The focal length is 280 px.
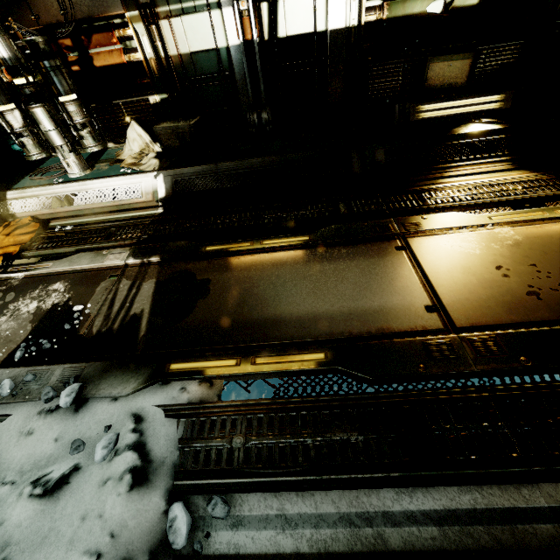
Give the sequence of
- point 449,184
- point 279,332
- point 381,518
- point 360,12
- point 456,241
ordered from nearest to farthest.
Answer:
point 381,518 → point 279,332 → point 456,241 → point 449,184 → point 360,12

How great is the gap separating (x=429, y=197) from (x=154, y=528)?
4564mm

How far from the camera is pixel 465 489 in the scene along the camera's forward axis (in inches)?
65.9

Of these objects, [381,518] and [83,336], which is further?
[83,336]

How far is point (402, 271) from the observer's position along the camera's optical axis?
3037mm

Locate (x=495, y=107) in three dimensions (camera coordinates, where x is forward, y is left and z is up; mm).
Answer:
(4777, -3680, 2949)

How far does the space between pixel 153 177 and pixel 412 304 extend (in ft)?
15.0

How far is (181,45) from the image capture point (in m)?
5.12

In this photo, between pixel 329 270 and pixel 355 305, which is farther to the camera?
pixel 329 270

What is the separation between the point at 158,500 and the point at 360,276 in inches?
99.5

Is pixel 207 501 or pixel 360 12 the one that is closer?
pixel 207 501

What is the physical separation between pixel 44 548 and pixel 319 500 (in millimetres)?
1538

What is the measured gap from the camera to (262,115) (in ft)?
18.3

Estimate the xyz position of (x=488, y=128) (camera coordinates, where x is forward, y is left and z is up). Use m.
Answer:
(4.45, -3.32, 2.41)

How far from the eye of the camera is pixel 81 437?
2.10 m

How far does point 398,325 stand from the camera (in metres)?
2.56

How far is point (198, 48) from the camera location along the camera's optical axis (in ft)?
16.9

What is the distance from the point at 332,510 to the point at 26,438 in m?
2.29

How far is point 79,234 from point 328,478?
489cm

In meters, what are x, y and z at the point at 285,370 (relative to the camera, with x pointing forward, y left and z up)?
(2.32, -0.05, -0.75)

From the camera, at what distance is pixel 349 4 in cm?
476

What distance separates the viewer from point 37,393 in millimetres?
2457

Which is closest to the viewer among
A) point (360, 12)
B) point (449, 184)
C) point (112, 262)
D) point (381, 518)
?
point (381, 518)
